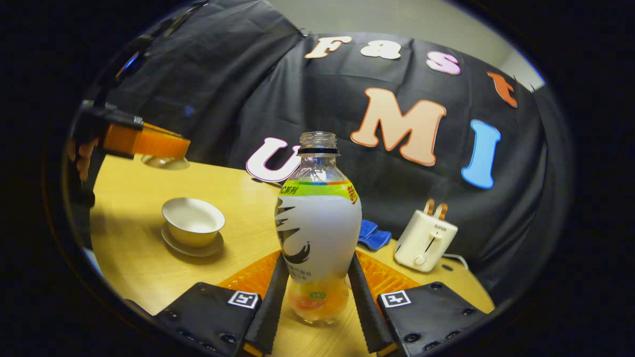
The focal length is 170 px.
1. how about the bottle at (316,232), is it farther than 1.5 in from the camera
yes
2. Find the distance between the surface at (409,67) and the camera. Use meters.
Its depth is about 0.536 m.
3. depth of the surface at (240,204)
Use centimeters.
Close to 45.9 cm.
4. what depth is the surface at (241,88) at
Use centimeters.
Around 77.9 cm.
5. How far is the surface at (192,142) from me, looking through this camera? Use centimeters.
Close to 82.1 cm.
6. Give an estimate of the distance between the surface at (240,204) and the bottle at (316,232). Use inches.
Straight line: 17.7 in.
